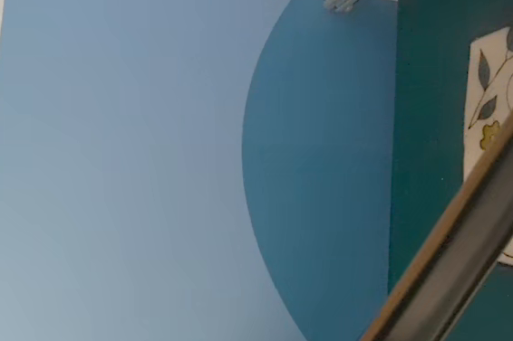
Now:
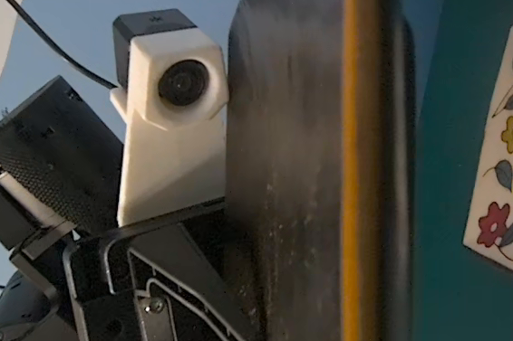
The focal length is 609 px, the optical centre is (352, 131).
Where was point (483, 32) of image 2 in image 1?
[444, 52]
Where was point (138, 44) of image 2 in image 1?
moved
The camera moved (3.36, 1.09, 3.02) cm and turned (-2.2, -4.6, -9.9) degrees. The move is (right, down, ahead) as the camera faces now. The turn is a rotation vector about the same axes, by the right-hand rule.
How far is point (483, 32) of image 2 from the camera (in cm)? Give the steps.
Match in image 1: (444, 52)
Lens distortion: small, but non-square pixels can throw off triangulation
Depth ≈ 67.3 cm
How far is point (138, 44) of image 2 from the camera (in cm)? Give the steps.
Match in image 1: it moved, so can't triangulate
Depth ≈ 23.9 cm
